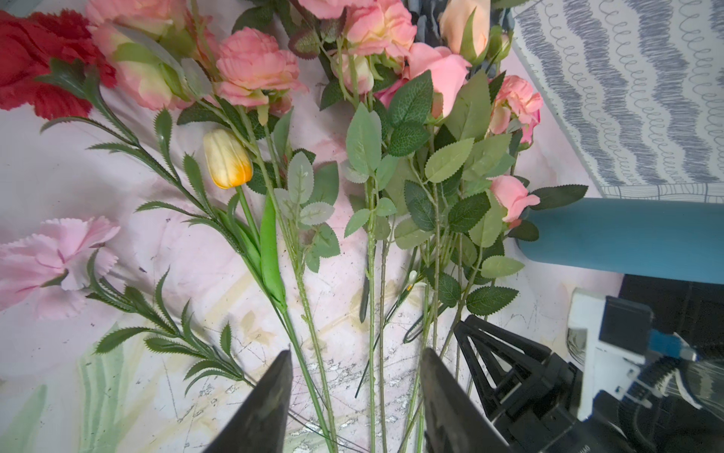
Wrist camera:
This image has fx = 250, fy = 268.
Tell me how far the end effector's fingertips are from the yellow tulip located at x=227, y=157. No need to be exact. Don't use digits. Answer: Seventeen centimetres.
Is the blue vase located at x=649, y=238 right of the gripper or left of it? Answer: Right.
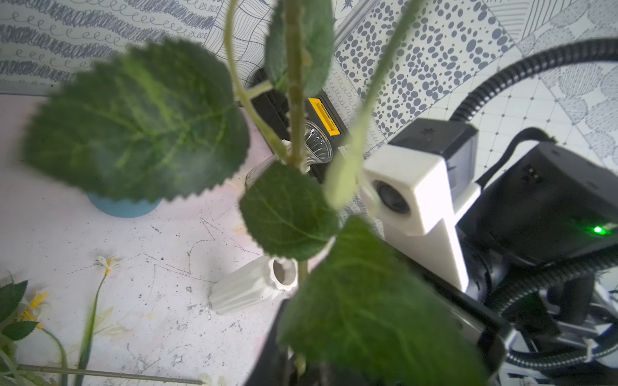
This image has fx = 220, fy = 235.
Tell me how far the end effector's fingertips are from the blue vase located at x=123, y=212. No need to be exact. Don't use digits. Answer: Thirty-six centimetres.
